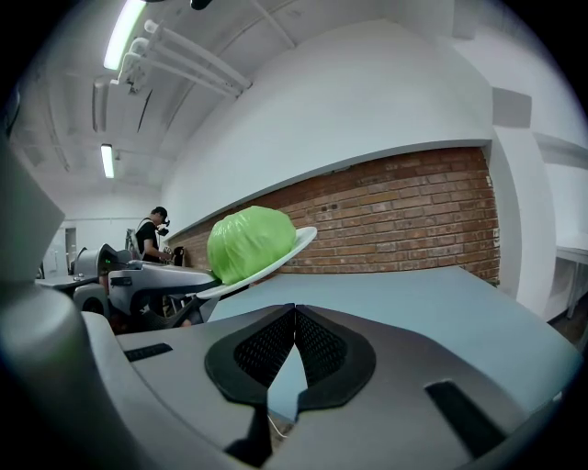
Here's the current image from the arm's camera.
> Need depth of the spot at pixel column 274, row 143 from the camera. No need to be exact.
90 centimeters.
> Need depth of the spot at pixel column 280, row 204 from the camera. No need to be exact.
106 centimeters.
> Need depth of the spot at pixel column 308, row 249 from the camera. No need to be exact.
96 centimeters.
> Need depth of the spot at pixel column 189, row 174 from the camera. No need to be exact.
173 centimeters.
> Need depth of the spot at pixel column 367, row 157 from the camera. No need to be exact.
65 centimeters.
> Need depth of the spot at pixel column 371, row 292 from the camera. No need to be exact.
53 centimeters.
